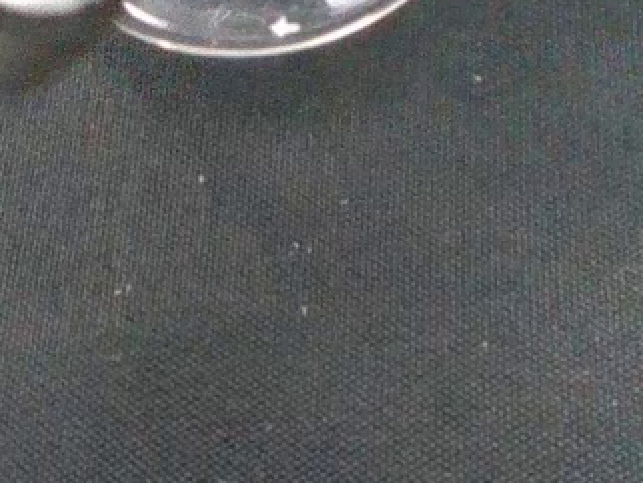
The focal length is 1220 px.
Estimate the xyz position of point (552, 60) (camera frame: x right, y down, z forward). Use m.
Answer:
(0.029, -0.023, 0.163)

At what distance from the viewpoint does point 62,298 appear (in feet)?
0.48

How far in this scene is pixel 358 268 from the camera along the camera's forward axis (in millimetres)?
149

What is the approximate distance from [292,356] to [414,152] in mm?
32

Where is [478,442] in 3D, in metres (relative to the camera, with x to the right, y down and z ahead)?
(0.018, 0.023, 0.138)

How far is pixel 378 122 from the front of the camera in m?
0.16

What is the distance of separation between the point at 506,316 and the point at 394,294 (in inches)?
0.52

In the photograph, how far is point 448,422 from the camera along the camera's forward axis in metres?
0.14

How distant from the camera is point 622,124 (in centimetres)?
15.8

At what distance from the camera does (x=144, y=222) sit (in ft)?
0.50

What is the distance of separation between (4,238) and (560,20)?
0.255 ft

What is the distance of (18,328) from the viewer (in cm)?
14.5

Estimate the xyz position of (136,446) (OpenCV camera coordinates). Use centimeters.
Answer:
(-2.1, 2.4, 13.8)

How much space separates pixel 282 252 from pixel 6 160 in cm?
3.9

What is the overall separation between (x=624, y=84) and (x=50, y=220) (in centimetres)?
7.5

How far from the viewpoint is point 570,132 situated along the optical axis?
15.8cm

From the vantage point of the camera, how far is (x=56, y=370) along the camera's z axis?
14.3 cm

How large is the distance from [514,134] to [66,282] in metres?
0.06
